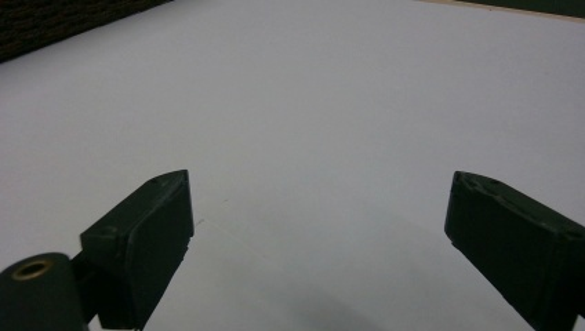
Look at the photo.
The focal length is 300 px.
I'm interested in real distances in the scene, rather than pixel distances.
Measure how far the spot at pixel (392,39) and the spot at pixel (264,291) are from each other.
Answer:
Approx. 27.3 cm.
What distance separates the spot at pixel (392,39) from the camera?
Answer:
Approx. 30.2 cm.
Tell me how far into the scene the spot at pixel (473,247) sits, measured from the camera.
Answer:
Approx. 8.3 cm.
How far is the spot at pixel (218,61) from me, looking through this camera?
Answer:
Approx. 28.7 cm.
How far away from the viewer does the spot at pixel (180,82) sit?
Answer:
Approx. 26.5 cm.
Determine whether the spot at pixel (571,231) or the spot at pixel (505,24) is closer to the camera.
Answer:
The spot at pixel (571,231).
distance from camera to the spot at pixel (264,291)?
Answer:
Approx. 13.6 cm.
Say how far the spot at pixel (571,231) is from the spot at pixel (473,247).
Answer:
Approx. 2.6 cm.
